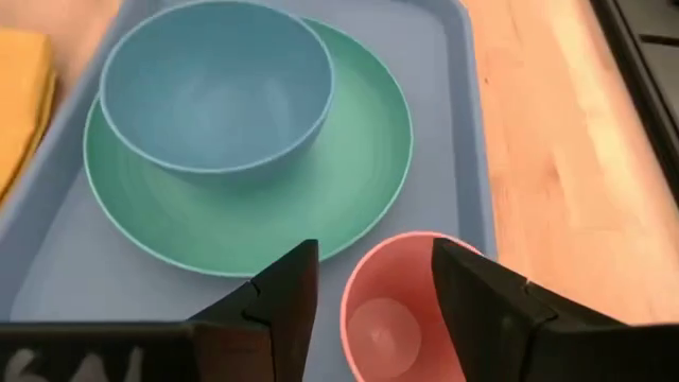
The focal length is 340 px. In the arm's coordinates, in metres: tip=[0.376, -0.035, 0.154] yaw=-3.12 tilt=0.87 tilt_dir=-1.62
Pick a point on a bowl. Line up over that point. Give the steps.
Bowl: pixel (218, 84)
Where the gripper would land: (335, 323)
Gap right in the image ~ -0.103 m
Gap up in the image ~ 0.178 m
Image right, in the arm's axes = (cos(yaw), sin(yaw)) = (cos(-3.12), sin(-3.12)) = (-1.000, -0.022)
Image up, in the arm's axes = (-sin(yaw), cos(yaw)) = (0.022, -1.000)
Move = gap right * image right + gap up * image up = -0.103 * (-1.000, -0.022) + 0.178 * (0.022, -1.000) = (0.107, -0.176) m
New position = tip + move = (0.376, -0.035) + (0.107, -0.176) = (0.483, -0.211) m
Length of the move = sqrt(0.107**2 + (-0.176)**2) = 0.206 m
Lined up before the move (within 0.02 m)? 0.206 >= 0.02, so no
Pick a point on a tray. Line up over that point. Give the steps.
Tray: pixel (79, 276)
Where the gripper would land: (335, 323)
Gap right in the image ~ -0.182 m
Gap up in the image ~ 0.027 m
Image right, in the arm's axes = (cos(yaw), sin(yaw)) = (cos(-3.12), sin(-3.12)) = (-1.000, -0.022)
Image up, in the arm's axes = (-sin(yaw), cos(yaw)) = (0.022, -1.000)
Move = gap right * image right + gap up * image up = -0.182 * (-1.000, -0.022) + 0.027 * (0.022, -1.000) = (0.183, -0.023) m
New position = tip + move = (0.376, -0.035) + (0.183, -0.023) = (0.559, -0.058) m
Length of the move = sqrt(0.183**2 + (-0.023)**2) = 0.184 m
Lined up before the move (within 0.02 m)? 0.184 >= 0.02, so no
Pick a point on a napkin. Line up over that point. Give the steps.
Napkin: pixel (27, 72)
Where the gripper would land: (335, 323)
Gap right in the image ~ -0.261 m
Gap up in the image ~ 0.185 m
Image right, in the arm's axes = (cos(yaw), sin(yaw)) = (cos(-3.12), sin(-3.12)) = (-1.000, -0.022)
Image up, in the arm's axes = (-sin(yaw), cos(yaw)) = (0.022, -1.000)
Move = gap right * image right + gap up * image up = -0.261 * (-1.000, -0.022) + 0.185 * (0.022, -1.000) = (0.265, -0.179) m
New position = tip + move = (0.376, -0.035) + (0.265, -0.179) = (0.641, -0.214) m
Length of the move = sqrt(0.265**2 + (-0.179)**2) = 0.320 m
Lined up before the move (within 0.02 m)? 0.320 >= 0.02, so no
